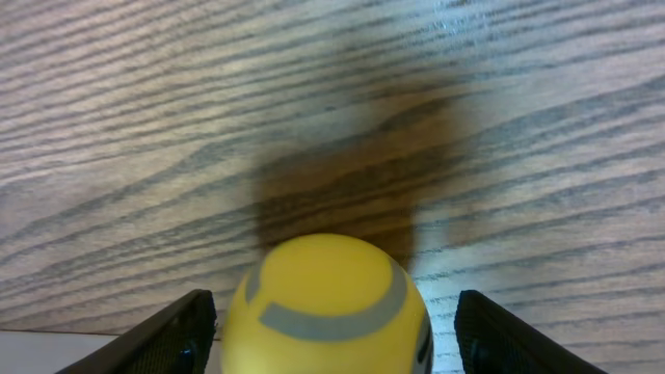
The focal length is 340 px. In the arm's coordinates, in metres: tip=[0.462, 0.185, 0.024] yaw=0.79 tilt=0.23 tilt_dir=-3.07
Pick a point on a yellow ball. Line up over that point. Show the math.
Yellow ball: pixel (326, 316)
Where the gripper would land: (328, 309)
Gap right in the image ≈ 0.002 m
Gap up in the image ≈ 0.009 m (as if seen from straight overhead; perspective puts the point's pixel below the landing spot)
Image right, in the arm's axes = (cos(yaw), sin(yaw)) = (cos(0.79), sin(0.79)) = (0.704, 0.710)
Image up, in the arm's axes = (-sin(yaw), cos(yaw)) = (-0.710, 0.704)
Move = gap right × image right + gap up × image up = 0.002 × (0.704, 0.710) + 0.009 × (-0.710, 0.704) = (-0.005, 0.008) m
New position = tip + move = (0.462, 0.185) + (-0.005, 0.008) = (0.457, 0.193) m
Length of the move = √((-0.005)² + 0.008²) = 0.009 m
Lined up to begin with (within 0.02 m)? 0.009 < 0.02, so yes
